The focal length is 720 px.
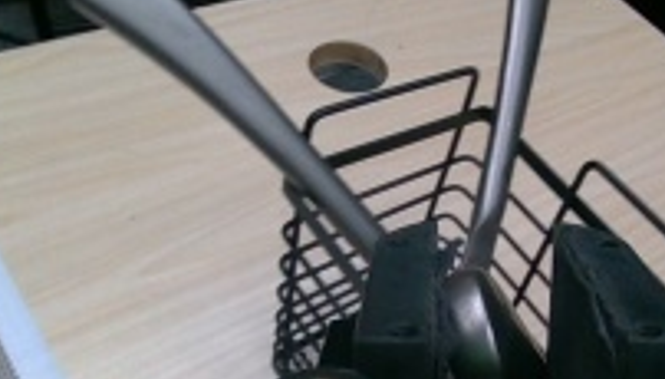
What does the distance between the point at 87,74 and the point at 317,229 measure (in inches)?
10.48

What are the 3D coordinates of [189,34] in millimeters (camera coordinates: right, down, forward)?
(-34, -38, 187)

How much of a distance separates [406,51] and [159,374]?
263 mm

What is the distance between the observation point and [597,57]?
0.493 metres

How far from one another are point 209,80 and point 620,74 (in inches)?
14.81

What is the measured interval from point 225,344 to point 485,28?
29.8cm

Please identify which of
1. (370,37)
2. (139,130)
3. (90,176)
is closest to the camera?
(90,176)

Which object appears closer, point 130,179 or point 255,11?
point 130,179

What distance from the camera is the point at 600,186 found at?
1.331 ft

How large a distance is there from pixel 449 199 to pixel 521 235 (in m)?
0.044

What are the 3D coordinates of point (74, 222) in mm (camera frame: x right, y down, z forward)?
(-118, 16, 354)

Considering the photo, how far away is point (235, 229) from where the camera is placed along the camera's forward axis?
36.0 cm

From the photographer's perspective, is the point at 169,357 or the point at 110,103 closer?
the point at 169,357

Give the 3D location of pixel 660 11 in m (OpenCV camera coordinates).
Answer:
(0.636, -0.348, 1.341)

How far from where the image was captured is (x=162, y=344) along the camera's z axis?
31.5 centimetres

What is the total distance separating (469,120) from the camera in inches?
9.54

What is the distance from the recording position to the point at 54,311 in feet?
1.053

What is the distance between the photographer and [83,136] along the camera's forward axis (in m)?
0.390

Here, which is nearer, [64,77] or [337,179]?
[337,179]

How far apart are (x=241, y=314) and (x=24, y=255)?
10.0 centimetres

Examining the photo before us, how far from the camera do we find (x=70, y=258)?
34.0 cm

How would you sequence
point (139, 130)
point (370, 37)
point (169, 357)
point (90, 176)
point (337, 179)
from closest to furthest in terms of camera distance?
point (337, 179), point (169, 357), point (90, 176), point (139, 130), point (370, 37)

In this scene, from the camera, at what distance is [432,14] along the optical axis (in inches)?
19.72
